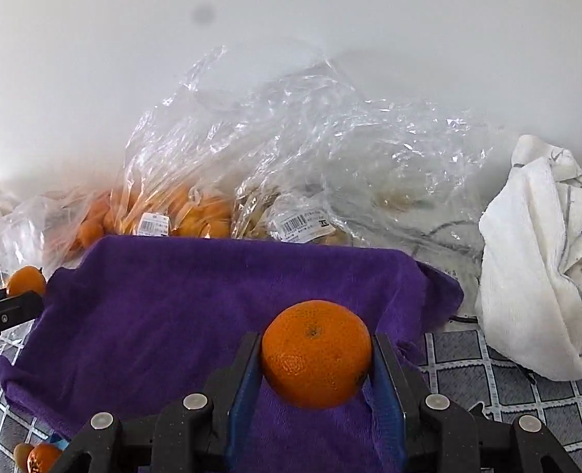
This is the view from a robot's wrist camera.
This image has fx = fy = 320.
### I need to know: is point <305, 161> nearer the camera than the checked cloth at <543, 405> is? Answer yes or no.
No

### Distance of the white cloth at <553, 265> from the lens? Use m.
Approximately 0.162m

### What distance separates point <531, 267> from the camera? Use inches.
Approximately 6.9in

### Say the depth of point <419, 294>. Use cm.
Approximately 21.5cm

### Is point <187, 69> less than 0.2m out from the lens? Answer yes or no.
No

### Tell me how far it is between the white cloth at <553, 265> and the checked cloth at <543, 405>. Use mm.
Approximately 103mm

